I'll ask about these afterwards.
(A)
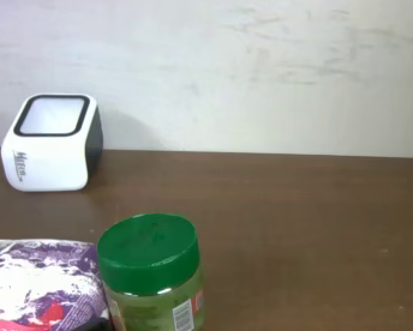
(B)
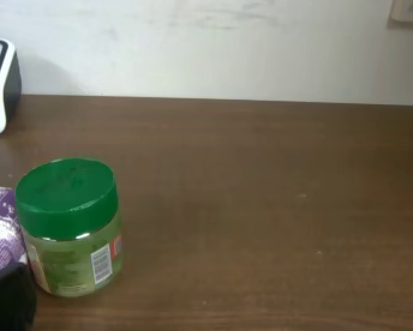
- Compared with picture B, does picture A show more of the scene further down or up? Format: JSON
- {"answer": "up"}
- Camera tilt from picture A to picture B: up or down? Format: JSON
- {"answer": "down"}
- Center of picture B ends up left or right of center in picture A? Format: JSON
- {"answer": "right"}
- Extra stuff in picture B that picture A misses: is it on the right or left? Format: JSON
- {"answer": "right"}
